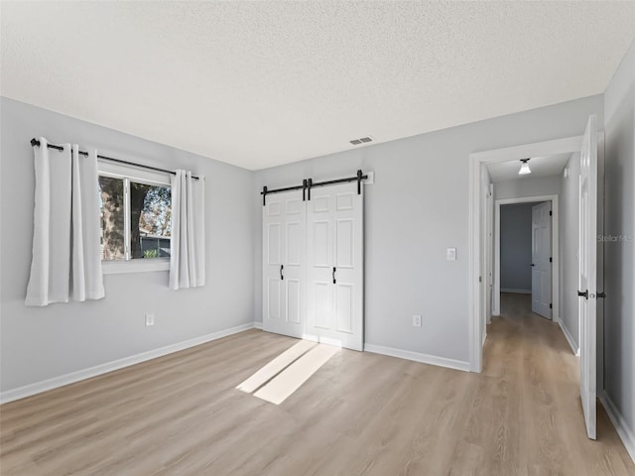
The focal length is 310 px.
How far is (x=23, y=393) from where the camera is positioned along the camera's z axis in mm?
2656

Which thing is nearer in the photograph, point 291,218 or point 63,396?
point 63,396

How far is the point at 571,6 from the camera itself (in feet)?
5.47

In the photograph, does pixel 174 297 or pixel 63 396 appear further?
pixel 174 297

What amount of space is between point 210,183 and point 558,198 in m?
5.64

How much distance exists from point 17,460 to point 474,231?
3.87 meters

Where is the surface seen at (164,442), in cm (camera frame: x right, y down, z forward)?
(-100, 133, 204)

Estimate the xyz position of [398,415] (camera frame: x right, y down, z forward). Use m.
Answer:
(0.61, 1.34, 2.36)

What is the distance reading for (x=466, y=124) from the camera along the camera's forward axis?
322cm

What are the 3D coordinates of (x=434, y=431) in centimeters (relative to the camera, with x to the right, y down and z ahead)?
(80, 133, 215)

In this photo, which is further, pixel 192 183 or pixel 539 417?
pixel 192 183

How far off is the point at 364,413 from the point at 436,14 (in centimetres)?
267

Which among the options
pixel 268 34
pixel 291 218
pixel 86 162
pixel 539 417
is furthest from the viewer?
pixel 291 218

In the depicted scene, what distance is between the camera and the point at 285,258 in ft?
15.1

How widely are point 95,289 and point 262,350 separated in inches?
75.5

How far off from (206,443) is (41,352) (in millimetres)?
1912

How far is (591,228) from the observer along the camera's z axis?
2.08 metres

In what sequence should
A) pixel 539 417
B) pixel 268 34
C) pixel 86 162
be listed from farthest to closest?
pixel 86 162, pixel 539 417, pixel 268 34

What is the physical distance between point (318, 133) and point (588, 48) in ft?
7.40

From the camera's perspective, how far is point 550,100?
107 inches

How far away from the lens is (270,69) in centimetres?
224

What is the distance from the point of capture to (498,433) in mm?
2113

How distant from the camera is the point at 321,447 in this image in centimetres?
199
